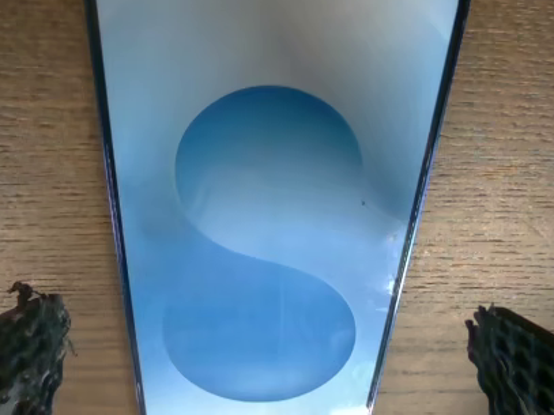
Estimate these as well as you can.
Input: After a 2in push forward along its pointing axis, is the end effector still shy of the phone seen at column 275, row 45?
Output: nope
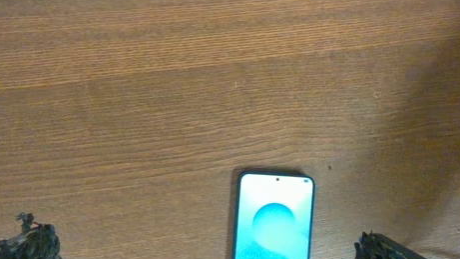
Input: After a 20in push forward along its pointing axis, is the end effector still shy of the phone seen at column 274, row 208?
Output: nope
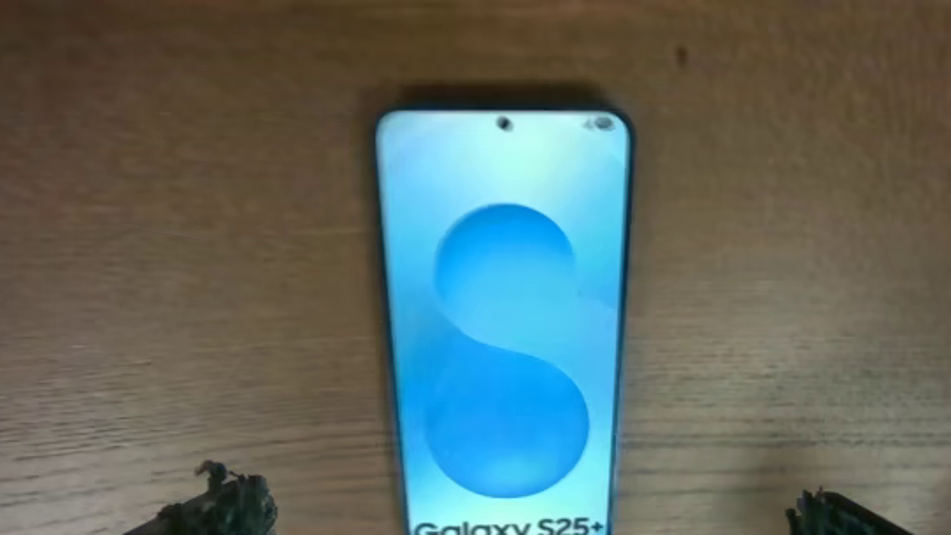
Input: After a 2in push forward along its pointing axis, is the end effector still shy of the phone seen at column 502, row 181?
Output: yep
